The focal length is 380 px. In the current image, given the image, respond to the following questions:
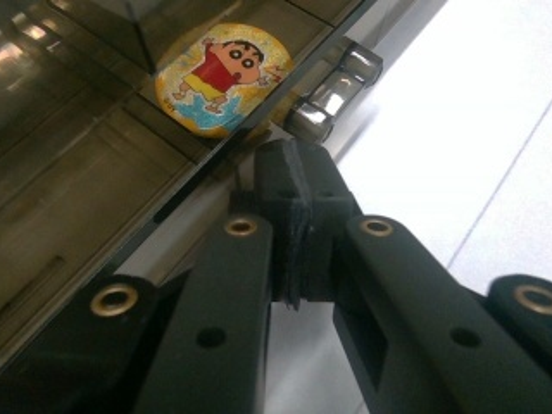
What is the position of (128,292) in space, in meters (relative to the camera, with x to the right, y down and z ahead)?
(-0.025, 0.014, 0.062)

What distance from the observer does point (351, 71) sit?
0.357 ft

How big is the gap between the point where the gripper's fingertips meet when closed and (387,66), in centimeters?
6.4

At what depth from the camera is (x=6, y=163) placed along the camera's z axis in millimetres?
110

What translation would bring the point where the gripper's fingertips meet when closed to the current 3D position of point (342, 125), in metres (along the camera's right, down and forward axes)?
(0.021, -0.022, 0.015)

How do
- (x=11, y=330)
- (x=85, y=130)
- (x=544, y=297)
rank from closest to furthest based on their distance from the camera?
1. (x=544, y=297)
2. (x=11, y=330)
3. (x=85, y=130)

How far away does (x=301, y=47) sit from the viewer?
0.115 metres

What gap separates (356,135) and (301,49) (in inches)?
1.25

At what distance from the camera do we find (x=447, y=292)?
6.1 centimetres

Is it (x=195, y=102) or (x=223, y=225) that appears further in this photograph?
(x=195, y=102)

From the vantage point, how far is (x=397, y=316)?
2.29 inches

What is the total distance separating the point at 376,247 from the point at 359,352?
2.2cm

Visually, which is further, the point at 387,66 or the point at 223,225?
the point at 387,66

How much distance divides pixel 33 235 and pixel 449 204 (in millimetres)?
120

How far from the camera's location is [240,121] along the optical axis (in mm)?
101

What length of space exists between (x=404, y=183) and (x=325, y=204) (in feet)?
0.145

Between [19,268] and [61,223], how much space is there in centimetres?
1.6

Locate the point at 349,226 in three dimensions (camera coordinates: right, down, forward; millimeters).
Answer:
(15, 4, 78)

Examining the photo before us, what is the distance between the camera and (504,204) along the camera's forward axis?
11.3cm

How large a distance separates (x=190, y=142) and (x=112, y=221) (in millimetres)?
32

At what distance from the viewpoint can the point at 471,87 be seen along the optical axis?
13.0 centimetres

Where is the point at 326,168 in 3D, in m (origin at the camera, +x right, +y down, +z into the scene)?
(0.013, -0.010, 0.094)

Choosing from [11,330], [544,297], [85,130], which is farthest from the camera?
[85,130]

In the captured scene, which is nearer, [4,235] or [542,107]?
[4,235]

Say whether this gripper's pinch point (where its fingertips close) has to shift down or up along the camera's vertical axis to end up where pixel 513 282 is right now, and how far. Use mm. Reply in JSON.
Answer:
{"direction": "down", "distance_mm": 17}

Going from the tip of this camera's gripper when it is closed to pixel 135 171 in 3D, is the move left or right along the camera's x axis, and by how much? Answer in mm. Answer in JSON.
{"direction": "left", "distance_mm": 43}

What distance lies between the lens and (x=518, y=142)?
0.400ft
